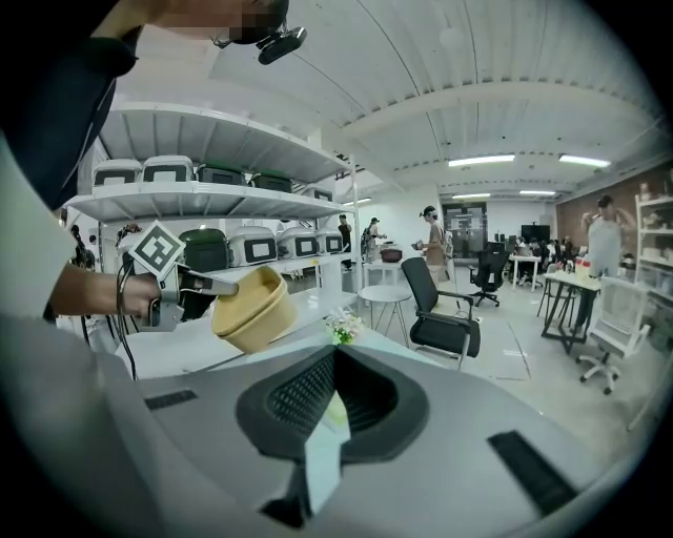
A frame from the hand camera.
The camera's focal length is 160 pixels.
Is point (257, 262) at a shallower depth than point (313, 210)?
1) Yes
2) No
1) Yes
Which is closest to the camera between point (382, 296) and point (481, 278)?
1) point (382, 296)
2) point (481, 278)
1) point (382, 296)
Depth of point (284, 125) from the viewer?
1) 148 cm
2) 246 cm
1) 148 cm
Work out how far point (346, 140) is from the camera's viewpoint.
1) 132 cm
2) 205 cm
2) 205 cm
